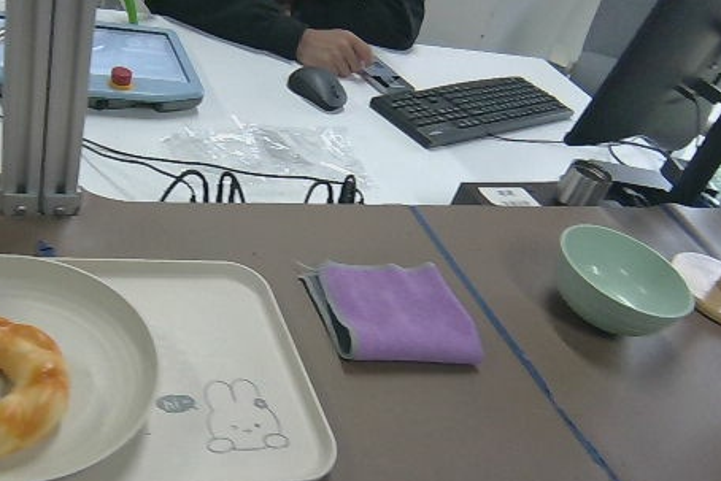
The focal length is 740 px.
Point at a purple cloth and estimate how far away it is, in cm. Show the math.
Position in the image: (385, 311)
Endpoints: (318, 308), (467, 314)
Span in the image = √((467 - 318)² + (314 - 308)²) = 149 px
True span ≈ 13.5 cm
Distance = focal length × true span / span in the image = 740 × 13.5 / 149 = 67.0 cm
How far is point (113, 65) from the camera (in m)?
1.048
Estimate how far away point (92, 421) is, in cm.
48.7
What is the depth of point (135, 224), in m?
0.668
